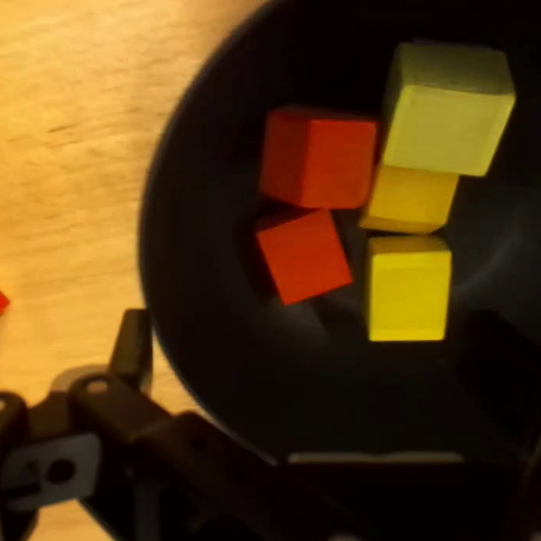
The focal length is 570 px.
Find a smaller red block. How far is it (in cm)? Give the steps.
Position in the image: (305, 257)
Edges: (269, 270), (341, 244)
Span in the image = √((341 - 269)² + (270 - 244)²) = 77 px
True span ≈ 2.7 cm
Depth = focal length × true span / span in the image = 570 × 2.7 / 77 = 20.0 cm
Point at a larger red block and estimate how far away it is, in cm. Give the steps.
Position in the image: (319, 159)
Edges: (262, 150), (375, 168)
Span in the image = √((375 - 262)² + (168 - 150)²) = 114 px
True span ≈ 3.7 cm
Depth = focal length × true span / span in the image = 570 × 3.7 / 114 = 18.5 cm
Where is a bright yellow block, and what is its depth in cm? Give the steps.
Position in the image: (408, 294)
Edges: (409, 236), (409, 340)
Span in the image = 340 - 236 = 104 px
True span ≈ 3.8 cm
Depth = focal length × true span / span in the image = 570 × 3.8 / 104 = 20.8 cm
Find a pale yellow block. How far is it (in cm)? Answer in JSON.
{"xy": [448, 129], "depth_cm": 17.1}
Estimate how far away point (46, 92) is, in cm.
22.2
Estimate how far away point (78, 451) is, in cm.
11.2
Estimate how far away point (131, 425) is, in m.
0.099
